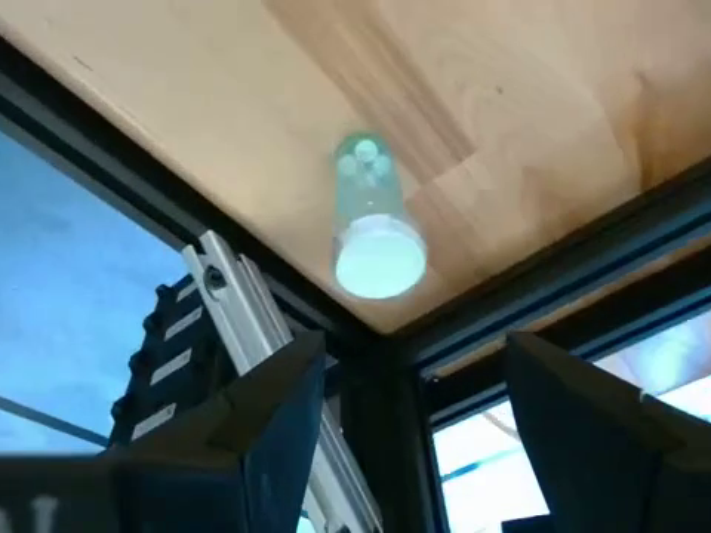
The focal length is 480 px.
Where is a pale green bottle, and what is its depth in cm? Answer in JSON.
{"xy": [372, 222], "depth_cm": 12.7}
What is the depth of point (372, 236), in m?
0.125
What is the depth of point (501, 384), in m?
0.252
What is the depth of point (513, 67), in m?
0.160
